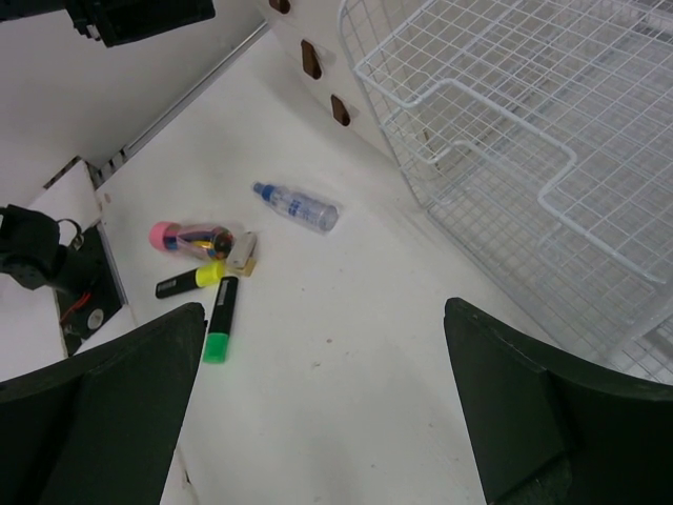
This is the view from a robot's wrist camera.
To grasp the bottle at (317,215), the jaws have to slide left.
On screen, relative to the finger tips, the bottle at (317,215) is higher.
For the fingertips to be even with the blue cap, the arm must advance 32 cm.
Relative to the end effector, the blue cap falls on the left.
